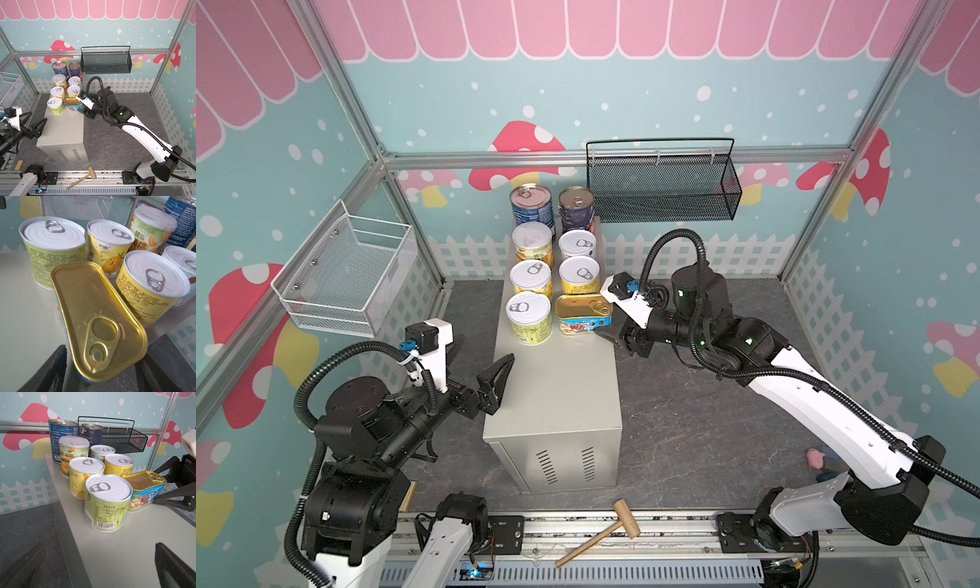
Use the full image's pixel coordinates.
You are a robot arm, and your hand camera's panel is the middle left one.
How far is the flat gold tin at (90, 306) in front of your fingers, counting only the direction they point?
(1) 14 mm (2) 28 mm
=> (1)
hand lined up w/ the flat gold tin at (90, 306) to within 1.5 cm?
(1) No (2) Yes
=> (1)
